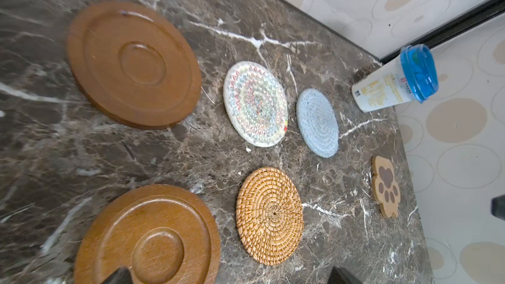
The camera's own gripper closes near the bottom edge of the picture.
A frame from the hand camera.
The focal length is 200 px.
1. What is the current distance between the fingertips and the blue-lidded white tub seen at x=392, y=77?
Roughly 43.5 cm
